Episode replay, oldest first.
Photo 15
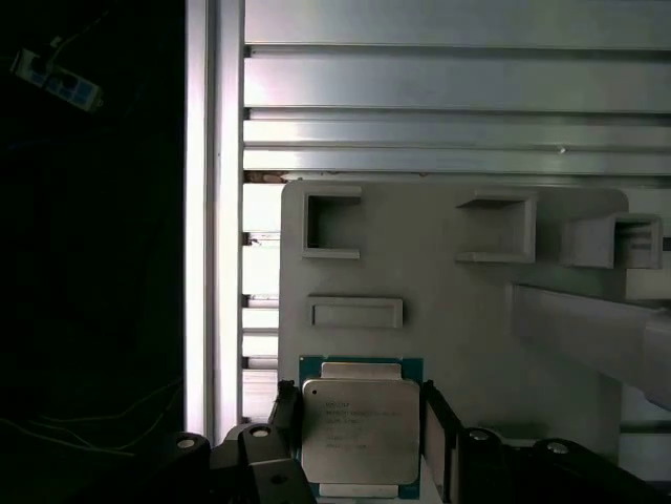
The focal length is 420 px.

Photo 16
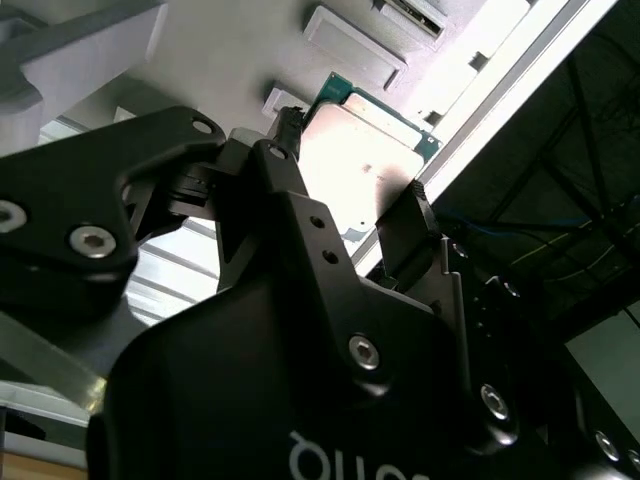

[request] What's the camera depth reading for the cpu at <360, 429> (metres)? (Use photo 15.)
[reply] approximately 0.147 m
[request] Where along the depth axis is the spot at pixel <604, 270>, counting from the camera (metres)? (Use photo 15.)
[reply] approximately 0.259 m
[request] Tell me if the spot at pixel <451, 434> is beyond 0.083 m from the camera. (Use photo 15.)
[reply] yes
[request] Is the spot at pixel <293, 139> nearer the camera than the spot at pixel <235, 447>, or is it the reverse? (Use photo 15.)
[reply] the spot at pixel <235, 447>
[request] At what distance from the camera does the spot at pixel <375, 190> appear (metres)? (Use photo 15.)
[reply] approximately 0.259 m
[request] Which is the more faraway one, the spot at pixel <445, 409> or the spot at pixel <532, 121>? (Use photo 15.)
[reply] the spot at pixel <532, 121>
